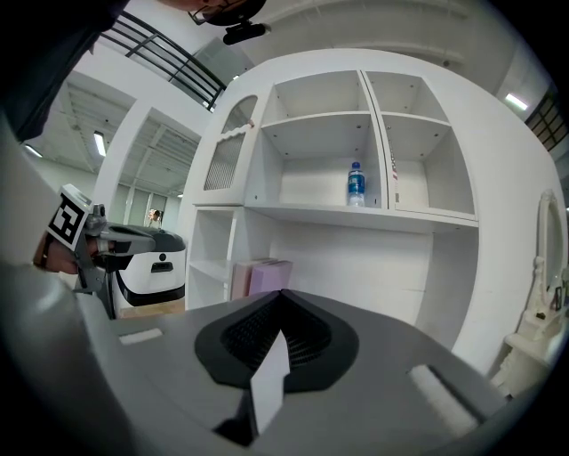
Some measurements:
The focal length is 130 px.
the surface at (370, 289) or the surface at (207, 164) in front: the surface at (370, 289)
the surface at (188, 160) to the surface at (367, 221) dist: 3411 millimeters
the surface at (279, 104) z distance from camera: 544 millimeters
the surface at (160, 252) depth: 721 millimeters
